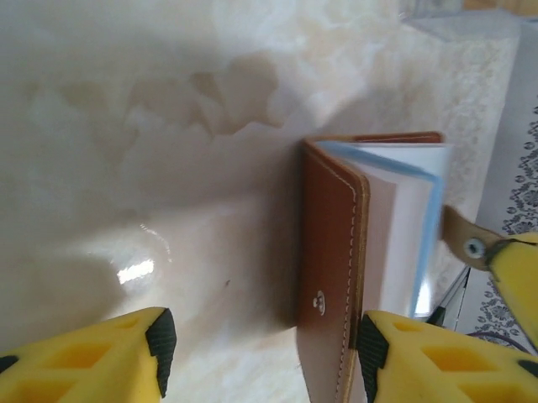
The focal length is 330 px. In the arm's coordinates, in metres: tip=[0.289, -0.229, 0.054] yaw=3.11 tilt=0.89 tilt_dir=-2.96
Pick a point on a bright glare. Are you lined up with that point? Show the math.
Bright glare: at (137, 270)
Going straight down, the gripper lands at: (187, 282)
Gap right in the image: about -0.017 m
Gap up in the image: about 0.011 m
Image right, in the arm's axes = (cos(yaw), sin(yaw)) = (cos(3.11), sin(3.11)) = (-1.000, 0.032)
Image up, in the arm's axes = (-sin(yaw), cos(yaw)) = (-0.032, -1.000)
Move = gap right * image right + gap up * image up = -0.017 * (-1.000, 0.032) + 0.011 * (-0.032, -1.000) = (0.017, -0.012) m
Target = tip + move = (0.289, -0.229) + (0.017, -0.012) = (0.306, -0.241) m
Distance to move = sqrt(0.017^2 + (-0.012)^2) = 0.021 m
Lined up (within 0.02 m)? 0.021 >= 0.02, so no
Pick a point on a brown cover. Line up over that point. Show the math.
Brown cover: at (334, 191)
Going straight down, the gripper lands at: (187, 282)
Gap right in the image: about 0.036 m
Gap up in the image: about 0.032 m
Image right, in the arm's axes = (cos(yaw), sin(yaw)) = (cos(3.11), sin(3.11)) = (-1.000, 0.032)
Image up, in the arm's axes = (-sin(yaw), cos(yaw)) = (-0.032, -1.000)
Move = gap right * image right + gap up * image up = 0.036 * (-1.000, 0.032) + 0.032 * (-0.032, -1.000) = (-0.037, -0.031) m
Target = tip + move = (0.289, -0.229) + (-0.037, -0.031) = (0.252, -0.260) m
Distance to move = sqrt((-0.037)^2 + (-0.031)^2) = 0.048 m
Lined up to begin with (within 0.02 m)? 0.048 >= 0.02, so no
